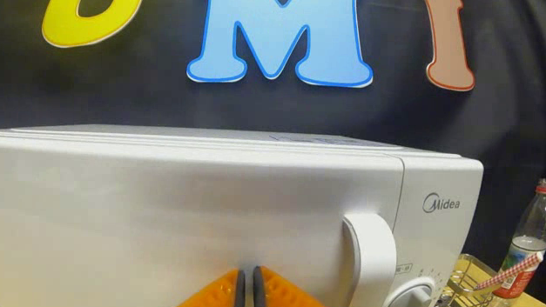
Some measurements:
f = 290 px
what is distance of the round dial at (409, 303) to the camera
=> 0.148 m.
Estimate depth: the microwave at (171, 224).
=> 0.124 m.
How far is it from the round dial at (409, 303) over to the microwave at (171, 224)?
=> 0.160 m.
